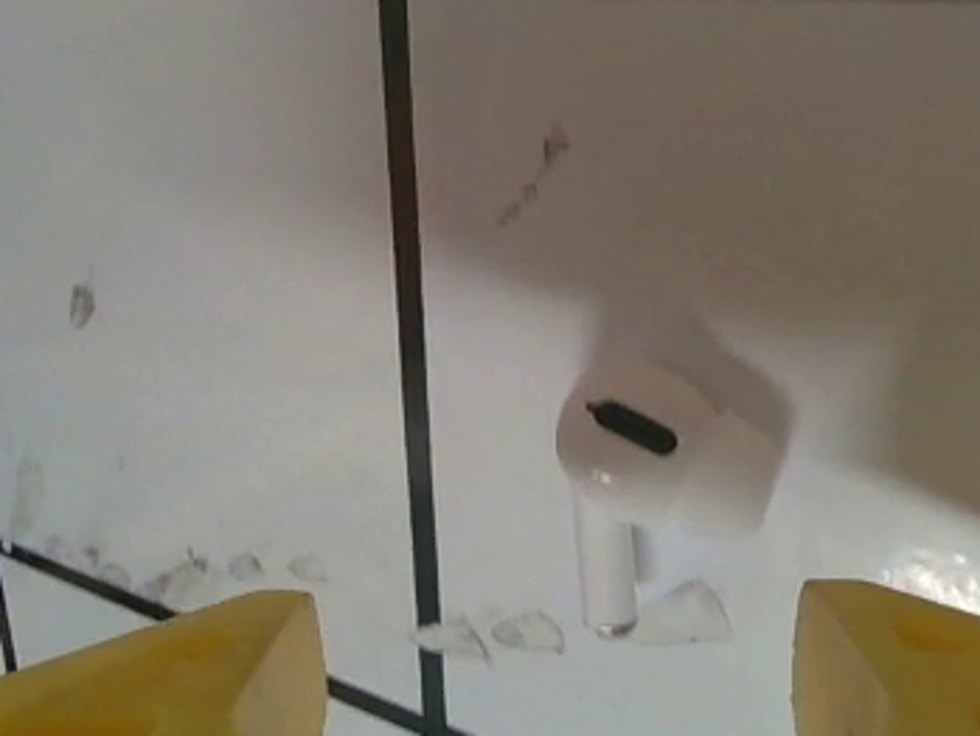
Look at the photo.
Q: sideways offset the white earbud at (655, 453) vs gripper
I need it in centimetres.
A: right: 1.0 cm
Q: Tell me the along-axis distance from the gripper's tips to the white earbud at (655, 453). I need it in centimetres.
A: 1.8 cm
